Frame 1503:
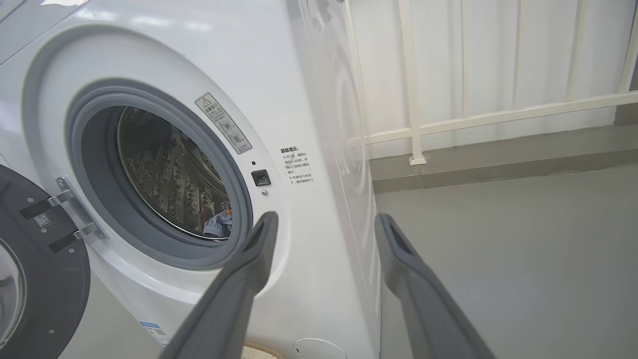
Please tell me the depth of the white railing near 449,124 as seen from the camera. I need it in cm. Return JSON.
{"value_cm": 80.7}
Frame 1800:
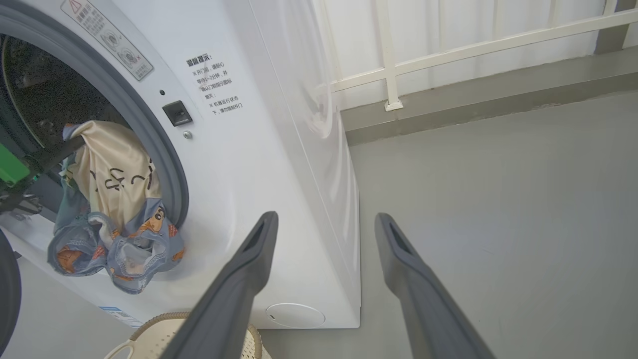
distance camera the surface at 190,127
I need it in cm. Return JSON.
{"value_cm": 21.2}
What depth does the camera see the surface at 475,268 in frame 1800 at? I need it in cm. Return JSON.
{"value_cm": 42.4}
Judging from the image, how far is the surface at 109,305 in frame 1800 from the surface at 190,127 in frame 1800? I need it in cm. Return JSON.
{"value_cm": 47.6}
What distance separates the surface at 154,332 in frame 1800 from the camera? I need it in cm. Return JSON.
{"value_cm": 40.7}
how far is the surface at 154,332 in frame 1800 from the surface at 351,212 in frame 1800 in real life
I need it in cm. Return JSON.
{"value_cm": 40.7}
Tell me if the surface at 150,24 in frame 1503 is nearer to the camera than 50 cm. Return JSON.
{"value": true}
